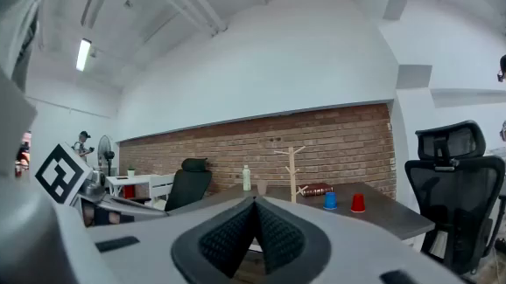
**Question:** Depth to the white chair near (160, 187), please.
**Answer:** It's roughly 122.7 centimeters from the lens.

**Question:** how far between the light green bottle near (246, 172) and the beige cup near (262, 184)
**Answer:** My estimate is 19.0 centimeters.

